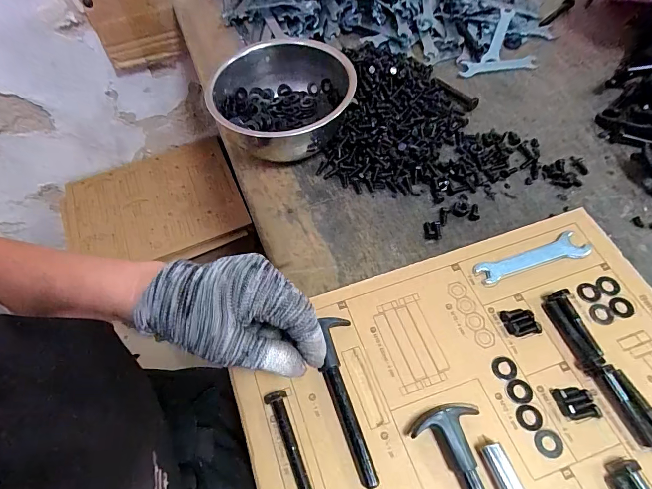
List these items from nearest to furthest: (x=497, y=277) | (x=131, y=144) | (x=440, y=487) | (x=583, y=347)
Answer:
(x=440, y=487)
(x=583, y=347)
(x=497, y=277)
(x=131, y=144)

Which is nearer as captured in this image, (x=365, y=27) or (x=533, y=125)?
(x=533, y=125)

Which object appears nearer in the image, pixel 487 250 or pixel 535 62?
pixel 487 250

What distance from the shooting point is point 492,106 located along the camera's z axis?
20.59 inches

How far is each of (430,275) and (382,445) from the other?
15.7cm

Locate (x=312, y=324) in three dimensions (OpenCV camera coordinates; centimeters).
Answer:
(-1.0, 5.3, 23.9)

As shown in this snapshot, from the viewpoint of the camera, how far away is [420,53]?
0.583 meters

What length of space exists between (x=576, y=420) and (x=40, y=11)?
89.5 cm

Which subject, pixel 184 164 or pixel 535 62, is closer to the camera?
pixel 535 62

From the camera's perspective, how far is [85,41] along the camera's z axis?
0.655m

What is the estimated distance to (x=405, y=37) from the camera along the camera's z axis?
59.9 cm

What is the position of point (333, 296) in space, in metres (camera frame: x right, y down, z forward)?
(0.006, 0.049, 0.342)

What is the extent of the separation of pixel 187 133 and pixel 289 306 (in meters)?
0.811

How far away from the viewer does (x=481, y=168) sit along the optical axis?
45.7 centimetres

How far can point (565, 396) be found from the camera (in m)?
0.302

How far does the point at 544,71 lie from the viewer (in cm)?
57.5

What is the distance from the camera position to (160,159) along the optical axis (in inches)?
35.74

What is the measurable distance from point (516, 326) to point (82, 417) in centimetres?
32.5

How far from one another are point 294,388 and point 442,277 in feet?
0.563

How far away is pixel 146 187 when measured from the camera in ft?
2.882

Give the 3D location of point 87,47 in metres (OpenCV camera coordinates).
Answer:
(-0.433, -0.355, 0.663)

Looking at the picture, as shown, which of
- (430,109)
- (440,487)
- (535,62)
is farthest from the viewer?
(535,62)

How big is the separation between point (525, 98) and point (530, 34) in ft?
0.501
